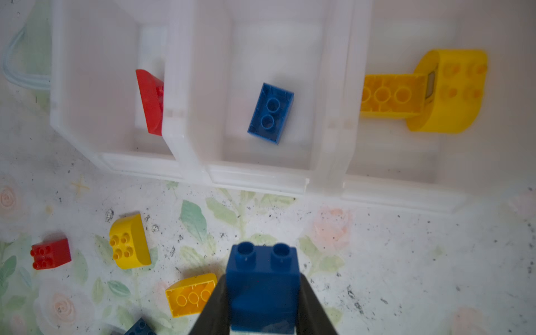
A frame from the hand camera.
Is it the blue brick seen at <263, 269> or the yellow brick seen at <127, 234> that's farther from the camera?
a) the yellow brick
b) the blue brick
a
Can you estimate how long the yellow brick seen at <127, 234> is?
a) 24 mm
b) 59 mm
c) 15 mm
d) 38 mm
b
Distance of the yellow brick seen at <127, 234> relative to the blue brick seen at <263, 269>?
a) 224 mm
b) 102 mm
a
